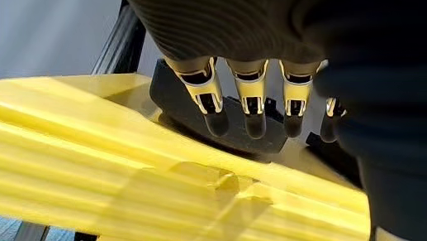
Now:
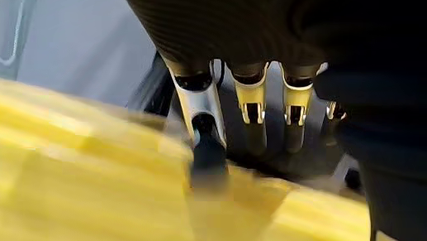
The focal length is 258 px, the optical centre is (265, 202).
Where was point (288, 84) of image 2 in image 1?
on the gripper
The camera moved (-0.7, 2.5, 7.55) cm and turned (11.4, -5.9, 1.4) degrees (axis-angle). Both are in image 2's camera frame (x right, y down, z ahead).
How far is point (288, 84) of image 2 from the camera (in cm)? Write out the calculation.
Match in image 1: it moves with the camera, so can't triangulate
Depth by eye ≈ 15.3 cm
